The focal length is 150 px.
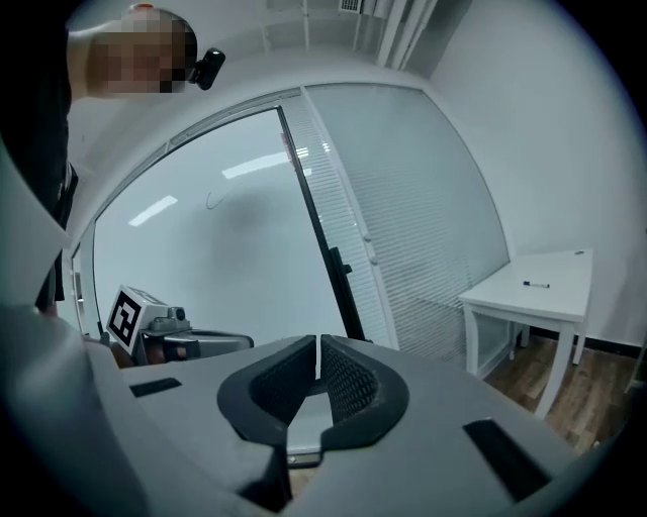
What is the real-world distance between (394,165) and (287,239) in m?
0.752

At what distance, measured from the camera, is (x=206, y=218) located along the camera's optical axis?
359mm

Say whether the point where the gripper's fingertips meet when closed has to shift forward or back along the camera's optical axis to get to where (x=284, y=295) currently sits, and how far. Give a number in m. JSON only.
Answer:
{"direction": "forward", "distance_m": 0.251}

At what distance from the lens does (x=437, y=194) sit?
2.332 feet

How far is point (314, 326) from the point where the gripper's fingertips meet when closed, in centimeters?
27.2

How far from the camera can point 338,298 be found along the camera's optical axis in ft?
1.184

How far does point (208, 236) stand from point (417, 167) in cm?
103.6

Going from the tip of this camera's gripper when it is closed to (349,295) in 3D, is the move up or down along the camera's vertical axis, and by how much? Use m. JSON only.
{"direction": "down", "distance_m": 0.033}

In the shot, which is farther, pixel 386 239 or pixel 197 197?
pixel 386 239

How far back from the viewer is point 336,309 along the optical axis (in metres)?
0.360

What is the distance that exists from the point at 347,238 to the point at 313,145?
53.1 cm

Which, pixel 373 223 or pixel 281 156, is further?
pixel 373 223

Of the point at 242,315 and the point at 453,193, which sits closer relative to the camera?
the point at 242,315

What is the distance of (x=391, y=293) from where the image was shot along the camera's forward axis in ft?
2.179

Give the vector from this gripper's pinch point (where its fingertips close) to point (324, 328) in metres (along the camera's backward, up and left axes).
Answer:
(-0.248, -0.118, -0.008)

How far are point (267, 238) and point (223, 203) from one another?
0.171 metres

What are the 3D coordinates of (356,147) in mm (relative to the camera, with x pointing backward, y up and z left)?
(-710, 603, -177)

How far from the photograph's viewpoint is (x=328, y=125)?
0.717 m

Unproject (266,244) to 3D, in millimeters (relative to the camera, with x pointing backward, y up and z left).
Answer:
(-365, 35, 142)

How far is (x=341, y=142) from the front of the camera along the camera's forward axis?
2.323 ft

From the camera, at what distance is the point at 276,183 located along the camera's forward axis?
38.0 centimetres

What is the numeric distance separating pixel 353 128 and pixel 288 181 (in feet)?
2.297

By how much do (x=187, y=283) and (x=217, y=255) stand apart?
0.128m

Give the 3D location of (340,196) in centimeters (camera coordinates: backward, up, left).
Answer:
(-68.7, 29.7, -7.8)

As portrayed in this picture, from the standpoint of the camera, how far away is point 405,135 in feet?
2.421
